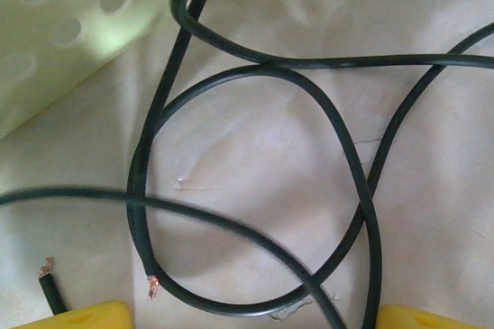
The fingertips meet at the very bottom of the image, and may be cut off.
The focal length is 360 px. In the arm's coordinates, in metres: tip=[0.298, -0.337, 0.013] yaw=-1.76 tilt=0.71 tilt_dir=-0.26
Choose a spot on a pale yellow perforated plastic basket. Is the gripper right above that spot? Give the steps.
Pale yellow perforated plastic basket: pixel (43, 31)
Where the gripper would land: (252, 321)
Error right in the image: about -0.051 m
Error up in the image: about 0.066 m
Image right, in the arm's axes = (cos(yaw), sin(yaw)) = (cos(-1.76), sin(-1.76)) = (-0.188, -0.982)
Image up, in the arm's axes = (-sin(yaw), cos(yaw)) = (0.982, -0.188)
Move = error right * image right + error up * image up = -0.051 * (-0.188, -0.982) + 0.066 * (0.982, -0.188) = (0.074, 0.038) m
Goal = tip + move = (0.298, -0.337) + (0.074, 0.038) = (0.372, -0.299) m
Distance to move = sqrt(0.074^2 + 0.038^2) = 0.083 m
Lined up (within 0.02 m)? 0.083 >= 0.02, so no
